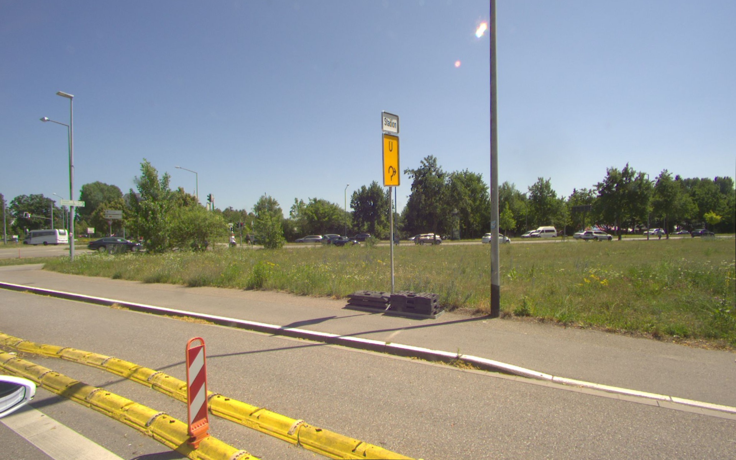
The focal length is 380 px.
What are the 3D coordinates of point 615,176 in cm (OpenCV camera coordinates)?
(3495, -819, 5317)

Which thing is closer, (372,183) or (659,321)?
(659,321)

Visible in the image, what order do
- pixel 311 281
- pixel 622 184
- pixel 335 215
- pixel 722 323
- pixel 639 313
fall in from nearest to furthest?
pixel 722 323, pixel 639 313, pixel 311 281, pixel 622 184, pixel 335 215

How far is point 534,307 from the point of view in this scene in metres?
6.73

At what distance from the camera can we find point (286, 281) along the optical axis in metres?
9.67

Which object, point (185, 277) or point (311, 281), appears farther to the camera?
point (185, 277)

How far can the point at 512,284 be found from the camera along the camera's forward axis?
9824 mm

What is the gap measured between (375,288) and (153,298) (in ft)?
17.1

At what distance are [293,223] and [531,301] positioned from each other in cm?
6772

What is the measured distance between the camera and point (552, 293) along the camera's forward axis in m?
8.26

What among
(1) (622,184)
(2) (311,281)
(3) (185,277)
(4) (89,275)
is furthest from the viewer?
(1) (622,184)

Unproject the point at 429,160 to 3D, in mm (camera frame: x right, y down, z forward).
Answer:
(7517, -9054, 46081)

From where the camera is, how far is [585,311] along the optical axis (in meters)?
6.61

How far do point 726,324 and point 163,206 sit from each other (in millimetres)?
27064

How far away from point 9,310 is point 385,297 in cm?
813

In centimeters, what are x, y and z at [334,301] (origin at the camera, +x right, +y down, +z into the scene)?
(-71, 131, 798)

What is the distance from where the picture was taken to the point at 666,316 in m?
5.43

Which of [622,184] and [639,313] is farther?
[622,184]

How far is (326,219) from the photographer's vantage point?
232 ft

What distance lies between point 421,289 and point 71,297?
9322 millimetres

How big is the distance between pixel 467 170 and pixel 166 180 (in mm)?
59350

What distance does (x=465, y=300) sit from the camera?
7240mm

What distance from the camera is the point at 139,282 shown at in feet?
38.6
